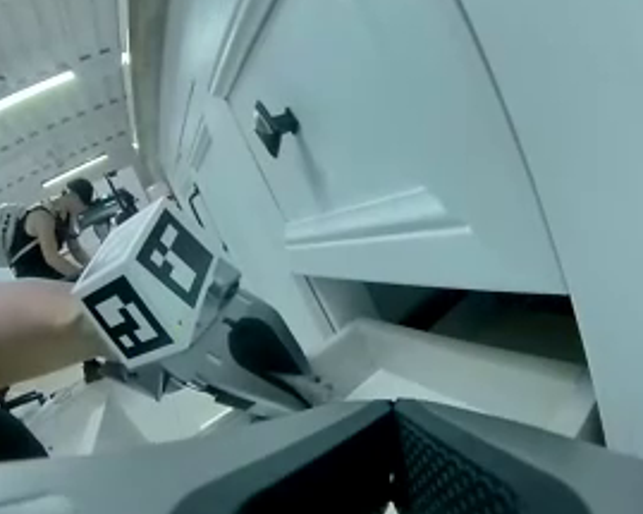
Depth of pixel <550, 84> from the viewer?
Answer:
7.6 cm.
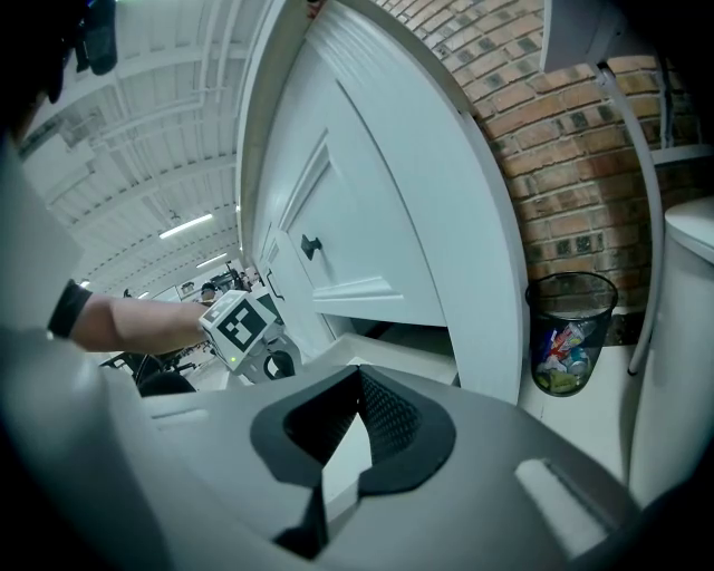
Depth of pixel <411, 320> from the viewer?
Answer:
14.7 cm.
